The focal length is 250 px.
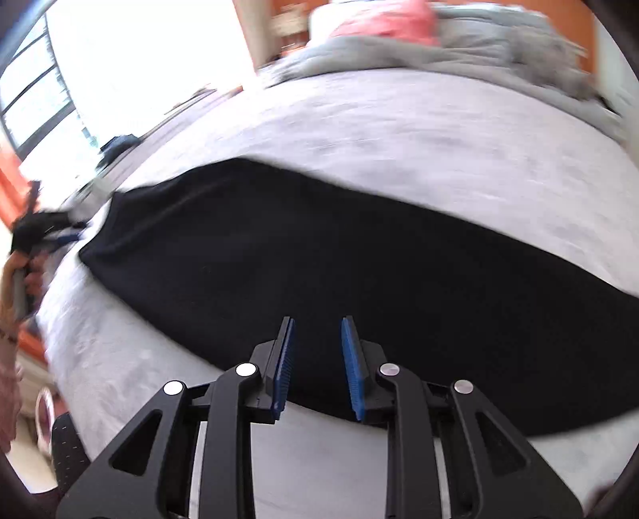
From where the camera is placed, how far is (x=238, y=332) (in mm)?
191

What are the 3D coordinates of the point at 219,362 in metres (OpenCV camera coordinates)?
(-0.082, 0.086, 0.181)

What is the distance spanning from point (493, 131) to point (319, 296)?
1.539 feet

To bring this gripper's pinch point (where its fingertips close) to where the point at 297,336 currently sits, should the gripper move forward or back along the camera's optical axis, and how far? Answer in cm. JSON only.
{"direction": "forward", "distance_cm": 5.2}

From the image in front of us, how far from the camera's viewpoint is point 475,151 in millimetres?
306

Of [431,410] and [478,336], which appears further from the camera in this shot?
[478,336]

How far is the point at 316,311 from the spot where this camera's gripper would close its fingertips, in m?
0.062

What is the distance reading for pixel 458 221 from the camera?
219mm

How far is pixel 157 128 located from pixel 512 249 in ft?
5.709

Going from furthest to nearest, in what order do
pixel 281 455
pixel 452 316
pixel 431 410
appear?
pixel 452 316 → pixel 281 455 → pixel 431 410

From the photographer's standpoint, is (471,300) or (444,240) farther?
(444,240)

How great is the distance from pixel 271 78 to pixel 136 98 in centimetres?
155.9

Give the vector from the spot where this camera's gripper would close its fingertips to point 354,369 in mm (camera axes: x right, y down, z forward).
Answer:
(12, 2, -50)

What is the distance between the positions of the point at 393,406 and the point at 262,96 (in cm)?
86.6

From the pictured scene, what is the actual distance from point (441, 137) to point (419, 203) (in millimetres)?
194

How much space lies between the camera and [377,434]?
5.34 inches

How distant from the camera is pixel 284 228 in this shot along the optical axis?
248mm

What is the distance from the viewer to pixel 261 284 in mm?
215

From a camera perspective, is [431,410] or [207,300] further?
[207,300]

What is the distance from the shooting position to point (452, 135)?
0.342m

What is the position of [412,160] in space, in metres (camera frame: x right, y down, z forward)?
(0.133, -0.138, 0.309)

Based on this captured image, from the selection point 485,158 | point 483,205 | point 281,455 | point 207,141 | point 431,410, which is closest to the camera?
point 431,410

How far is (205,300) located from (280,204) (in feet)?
0.432

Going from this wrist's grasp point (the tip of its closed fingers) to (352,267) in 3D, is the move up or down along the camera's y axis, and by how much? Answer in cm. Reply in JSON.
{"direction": "up", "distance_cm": 2.9}

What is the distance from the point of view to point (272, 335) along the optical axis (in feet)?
0.606

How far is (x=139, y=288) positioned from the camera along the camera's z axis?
242mm

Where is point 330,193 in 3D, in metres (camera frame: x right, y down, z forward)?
(0.014, -0.070, 0.257)
